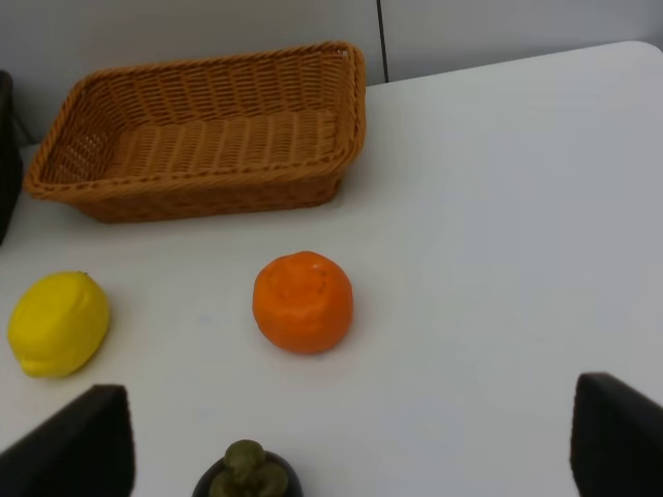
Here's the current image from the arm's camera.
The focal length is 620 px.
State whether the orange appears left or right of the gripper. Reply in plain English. Looks like left.
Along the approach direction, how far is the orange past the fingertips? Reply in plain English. Close to 273 mm.
